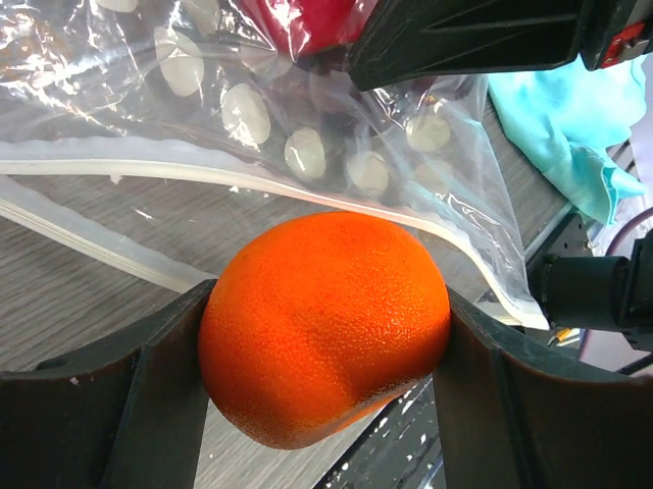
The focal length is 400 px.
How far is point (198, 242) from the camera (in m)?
0.189
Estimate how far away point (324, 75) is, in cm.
22.9
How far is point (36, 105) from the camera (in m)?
0.155
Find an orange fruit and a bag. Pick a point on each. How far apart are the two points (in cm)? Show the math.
Orange fruit: at (324, 321), depth ≈ 9.6 cm
Bag: at (164, 137), depth ≈ 18.2 cm
Gap in the image plane ≈ 10.0 cm
Depth gap = 18.2 - 9.6 = 8.6 cm
Straight-line distance = √(gap in the image plane² + depth gap²) = √(10.0² + 8.6²) = 13.2 cm
